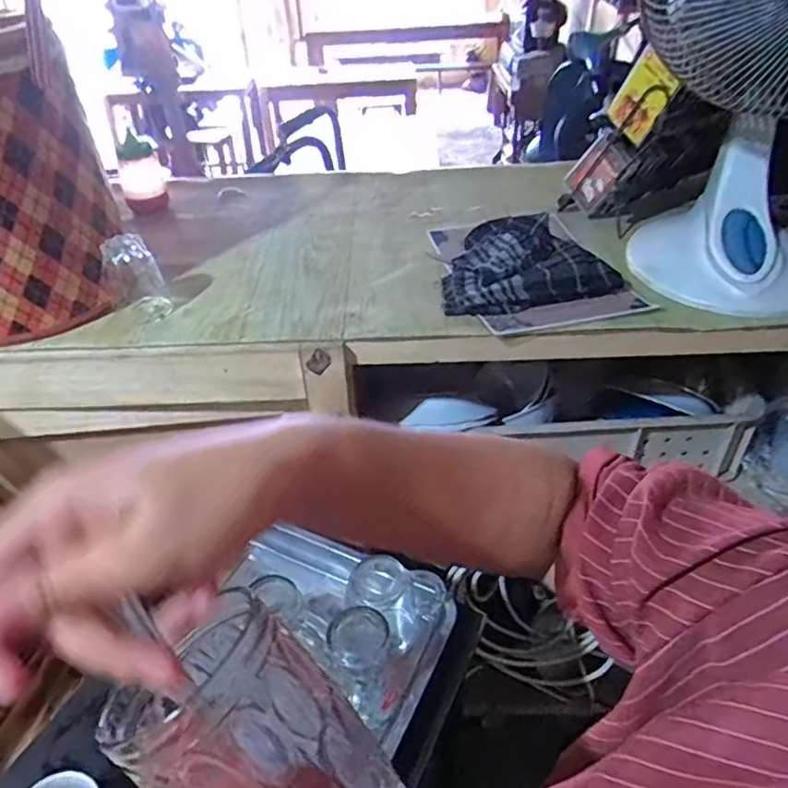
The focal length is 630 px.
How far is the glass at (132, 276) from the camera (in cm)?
78.1
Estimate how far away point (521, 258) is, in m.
0.783
